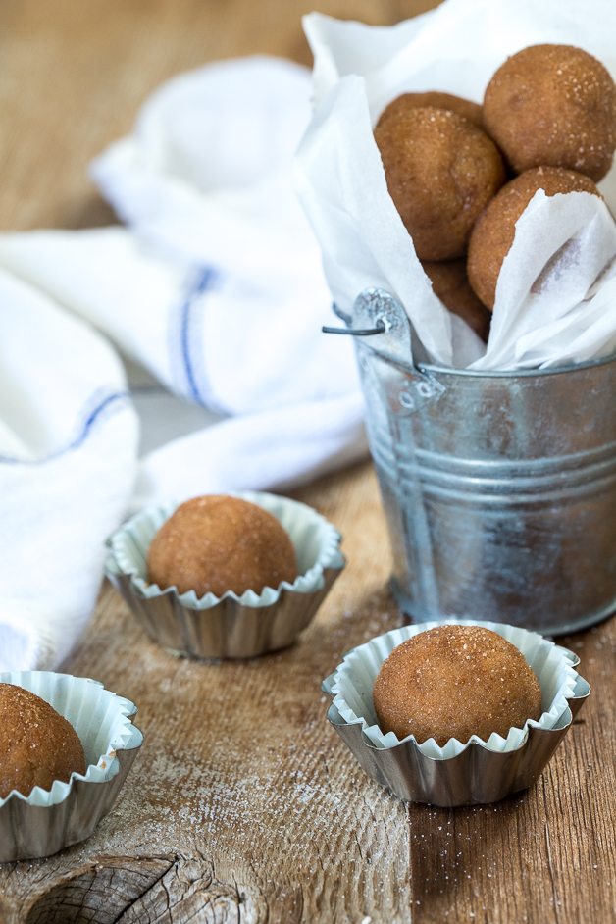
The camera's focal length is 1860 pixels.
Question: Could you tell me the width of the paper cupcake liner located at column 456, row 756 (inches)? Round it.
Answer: Around 2 inches across.

